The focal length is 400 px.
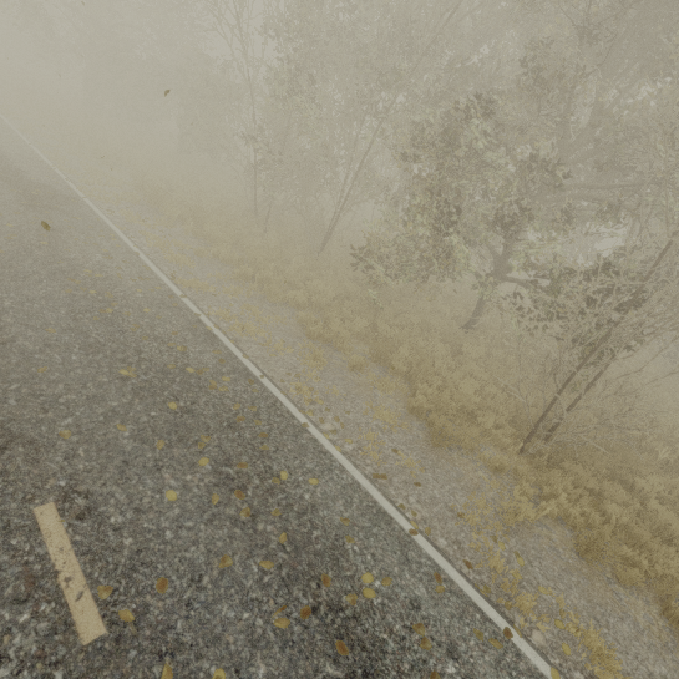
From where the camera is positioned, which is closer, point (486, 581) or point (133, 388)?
point (486, 581)

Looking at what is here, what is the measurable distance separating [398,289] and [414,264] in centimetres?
222

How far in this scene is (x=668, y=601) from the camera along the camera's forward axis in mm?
5993

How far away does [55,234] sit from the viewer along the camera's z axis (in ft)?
30.6

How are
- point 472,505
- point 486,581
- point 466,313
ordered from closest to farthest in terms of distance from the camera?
point 486,581 → point 472,505 → point 466,313

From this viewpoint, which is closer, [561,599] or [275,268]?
[561,599]

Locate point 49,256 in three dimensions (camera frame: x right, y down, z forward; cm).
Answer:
(-611, -175, 838)

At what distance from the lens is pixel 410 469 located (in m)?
6.84

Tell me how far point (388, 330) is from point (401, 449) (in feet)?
13.3

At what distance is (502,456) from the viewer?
8.15 meters

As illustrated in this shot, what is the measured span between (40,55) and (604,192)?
32.8 metres

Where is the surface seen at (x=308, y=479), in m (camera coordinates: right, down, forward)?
(-0.44, 1.98, 5.64)

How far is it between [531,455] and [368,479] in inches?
178

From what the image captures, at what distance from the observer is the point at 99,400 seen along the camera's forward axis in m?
5.52

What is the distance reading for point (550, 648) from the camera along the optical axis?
4868 millimetres

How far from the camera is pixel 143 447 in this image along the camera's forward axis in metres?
5.11

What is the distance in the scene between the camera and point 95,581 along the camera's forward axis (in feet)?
12.1

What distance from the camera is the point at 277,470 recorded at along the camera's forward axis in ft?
18.3

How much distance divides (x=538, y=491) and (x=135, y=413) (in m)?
7.13

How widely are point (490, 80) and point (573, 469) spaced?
11040 millimetres

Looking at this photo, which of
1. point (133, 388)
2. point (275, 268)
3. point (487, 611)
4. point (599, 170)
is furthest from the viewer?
point (275, 268)

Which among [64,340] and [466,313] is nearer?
[64,340]

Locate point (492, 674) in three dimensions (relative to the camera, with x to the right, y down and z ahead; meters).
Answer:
(1.63, 3.56, 4.22)
